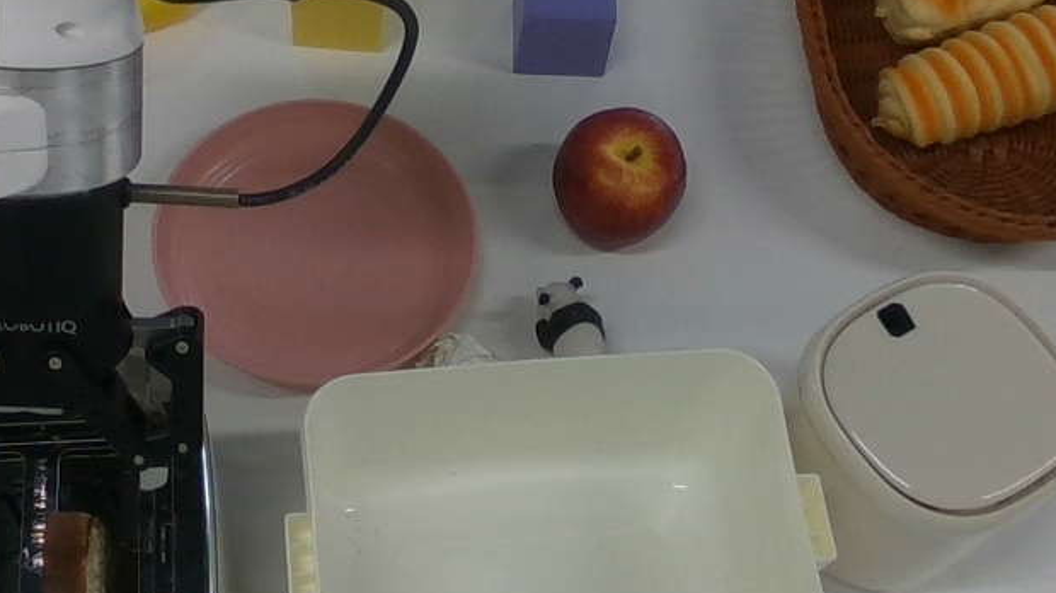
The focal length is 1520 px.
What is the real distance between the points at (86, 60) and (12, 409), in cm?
16.1
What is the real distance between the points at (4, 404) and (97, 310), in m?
0.057
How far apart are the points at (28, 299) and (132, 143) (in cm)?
6.9
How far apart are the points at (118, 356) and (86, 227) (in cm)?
6.6
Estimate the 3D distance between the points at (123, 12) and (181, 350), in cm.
13.8
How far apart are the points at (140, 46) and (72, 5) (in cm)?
3.9
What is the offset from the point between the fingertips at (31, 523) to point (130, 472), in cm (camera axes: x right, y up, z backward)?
4.6, 2.4, 2.1
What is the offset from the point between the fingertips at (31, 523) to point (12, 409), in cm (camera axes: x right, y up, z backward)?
0.2, 5.0, 4.0
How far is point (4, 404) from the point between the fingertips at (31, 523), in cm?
6.7
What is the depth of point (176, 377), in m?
0.612
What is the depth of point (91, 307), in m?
0.578
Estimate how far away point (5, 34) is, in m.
0.509
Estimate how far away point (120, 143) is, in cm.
55.2
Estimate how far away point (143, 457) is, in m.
0.628
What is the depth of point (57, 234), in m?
0.555
